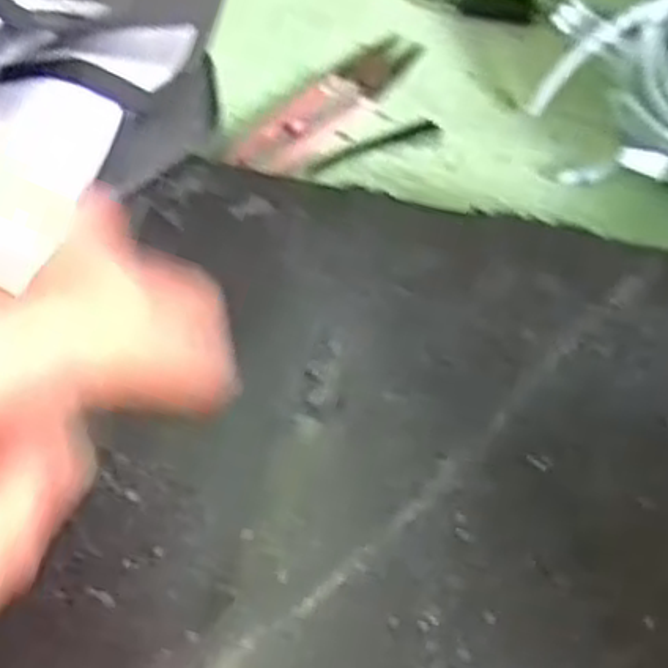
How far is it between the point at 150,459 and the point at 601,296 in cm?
15.0

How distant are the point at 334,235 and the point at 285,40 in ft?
0.393

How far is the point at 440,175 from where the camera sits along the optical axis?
0.398 meters

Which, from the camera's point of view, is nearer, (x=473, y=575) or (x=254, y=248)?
(x=473, y=575)

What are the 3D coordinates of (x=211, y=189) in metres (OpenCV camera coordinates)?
(-0.041, -0.049, 0.358)

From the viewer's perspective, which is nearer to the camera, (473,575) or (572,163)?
(473,575)

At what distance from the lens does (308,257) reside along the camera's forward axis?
0.342 metres

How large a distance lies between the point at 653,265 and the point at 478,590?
0.123 metres

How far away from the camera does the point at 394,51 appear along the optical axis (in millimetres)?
425

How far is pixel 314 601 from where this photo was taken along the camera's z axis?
291 millimetres

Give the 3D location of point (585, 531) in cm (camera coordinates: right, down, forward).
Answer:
(7.1, 5.6, 30.0)

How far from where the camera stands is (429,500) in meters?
0.305

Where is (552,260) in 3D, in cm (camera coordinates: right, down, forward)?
(7.1, -2.4, 34.5)

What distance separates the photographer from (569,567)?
0.968ft

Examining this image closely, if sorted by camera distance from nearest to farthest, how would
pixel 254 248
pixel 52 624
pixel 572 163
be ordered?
pixel 52 624
pixel 254 248
pixel 572 163

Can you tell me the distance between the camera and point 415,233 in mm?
352

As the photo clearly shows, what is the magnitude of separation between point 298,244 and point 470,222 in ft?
0.191

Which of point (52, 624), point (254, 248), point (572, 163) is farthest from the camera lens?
point (572, 163)

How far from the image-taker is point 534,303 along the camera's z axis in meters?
0.338

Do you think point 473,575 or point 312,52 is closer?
point 473,575

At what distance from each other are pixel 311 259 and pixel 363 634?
4.77 inches

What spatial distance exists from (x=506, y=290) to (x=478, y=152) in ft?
0.265

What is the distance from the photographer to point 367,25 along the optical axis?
0.434 metres
